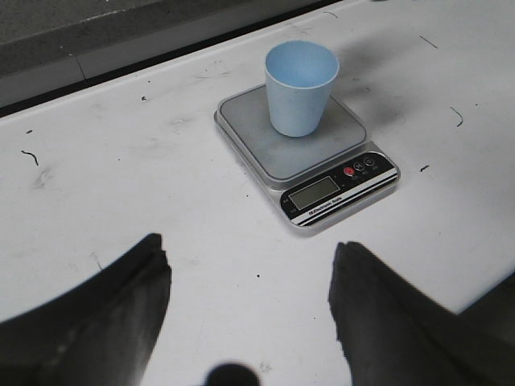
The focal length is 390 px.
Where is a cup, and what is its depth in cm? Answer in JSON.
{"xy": [301, 68], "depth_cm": 43.7}
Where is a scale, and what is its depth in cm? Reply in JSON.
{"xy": [323, 176], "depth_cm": 43.5}
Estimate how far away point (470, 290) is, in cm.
37.9
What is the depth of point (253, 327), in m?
0.358
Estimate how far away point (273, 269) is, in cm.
39.2
